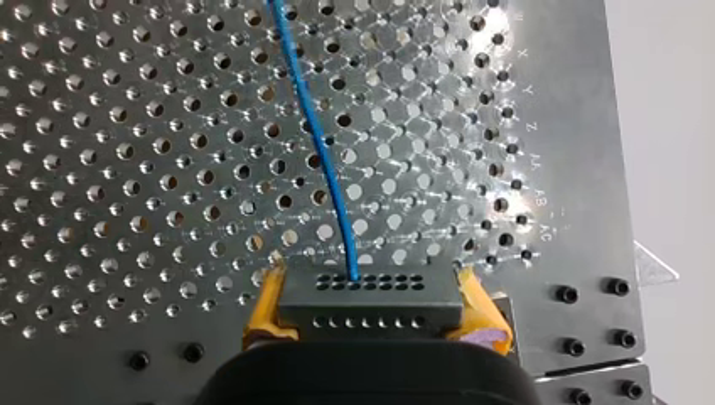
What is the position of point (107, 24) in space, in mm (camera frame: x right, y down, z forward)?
(-135, -103, 273)

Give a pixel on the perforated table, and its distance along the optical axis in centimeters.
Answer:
[127,169], 27.8 centimeters

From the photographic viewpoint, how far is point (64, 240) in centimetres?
28.1

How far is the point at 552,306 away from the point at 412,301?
21.1 centimetres

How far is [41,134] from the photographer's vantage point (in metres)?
0.276

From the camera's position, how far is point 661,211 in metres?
0.302

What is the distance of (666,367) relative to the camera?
318 millimetres

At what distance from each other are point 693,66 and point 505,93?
0.114 meters

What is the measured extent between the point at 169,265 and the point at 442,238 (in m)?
0.153

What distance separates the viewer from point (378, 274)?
0.116 meters

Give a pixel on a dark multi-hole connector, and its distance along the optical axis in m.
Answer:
(371,296), 0.108 m

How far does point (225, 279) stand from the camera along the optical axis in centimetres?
28.4

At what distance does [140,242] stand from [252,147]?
0.080 meters

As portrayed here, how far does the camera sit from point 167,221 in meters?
0.281

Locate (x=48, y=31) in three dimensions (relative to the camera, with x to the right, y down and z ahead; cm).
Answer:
(-16.7, -9.9, 27.2)

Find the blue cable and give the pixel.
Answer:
(321, 144)

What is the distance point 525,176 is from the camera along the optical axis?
28.5cm
